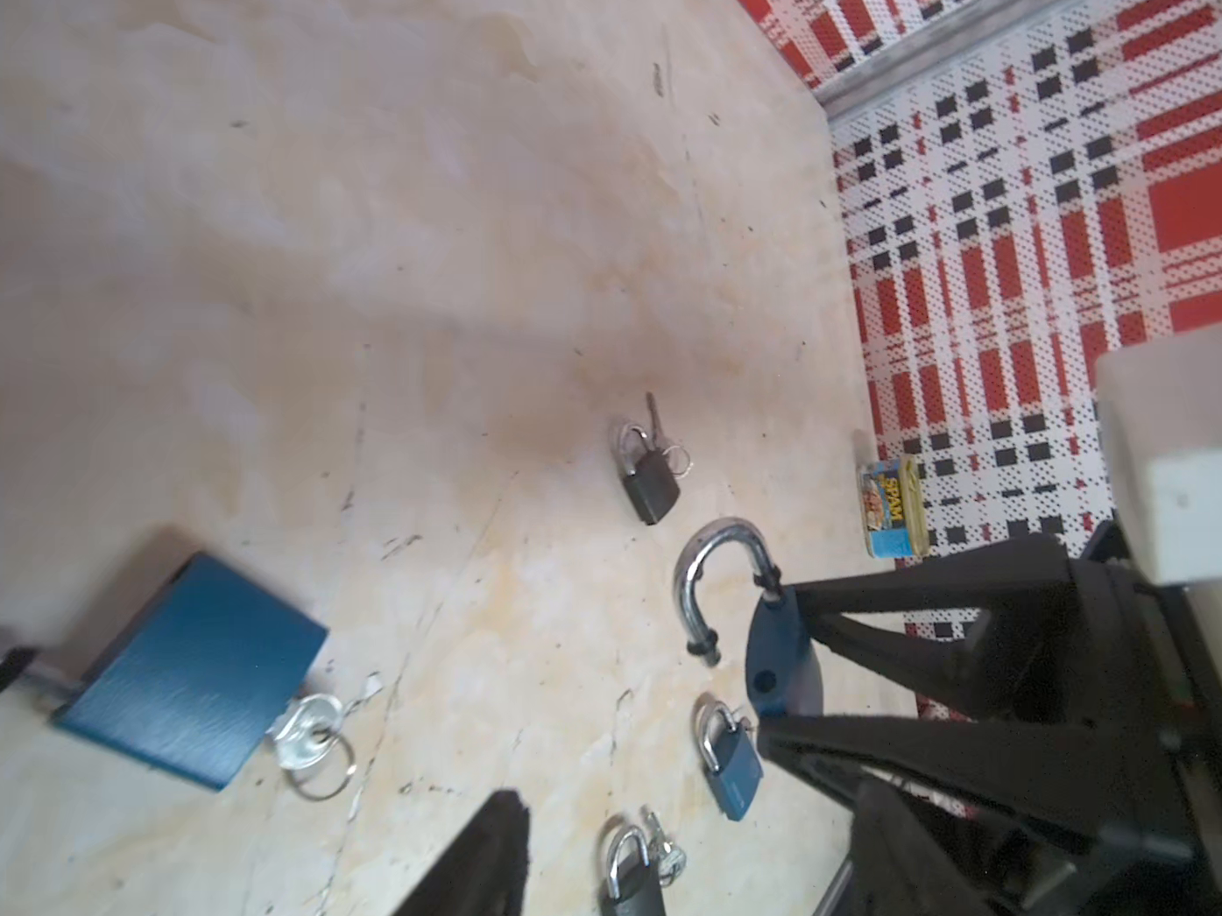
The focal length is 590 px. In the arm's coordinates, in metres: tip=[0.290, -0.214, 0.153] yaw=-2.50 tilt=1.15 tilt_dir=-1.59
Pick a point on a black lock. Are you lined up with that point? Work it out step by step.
Black lock: pixel (633, 901)
Going straight down, the gripper lands at: (286, 778)
Offset right in the picture ≈ 0.151 m
Offset up in the picture ≈ -0.059 m
Picture right, in the arm's axes = (cos(yaw), sin(yaw)) = (cos(-2.50), sin(-2.50)) = (-0.801, -0.598)
Picture up, in the arm's axes = (-sin(yaw), cos(yaw)) = (0.598, -0.801)
Move = offset right · picture right + offset up · picture up = 0.151 · (-0.801, -0.598) + (-0.059) · (0.598, -0.801) = (-0.156, -0.043) m
Target = tip + move = (0.290, -0.214) + (-0.156, -0.043) = (0.134, -0.257) m
Length of the move = √((-0.156)² + (-0.043)²) = 0.162 m
Lined up (within 0.02 m)? 0.162 ≥ 0.02, so no
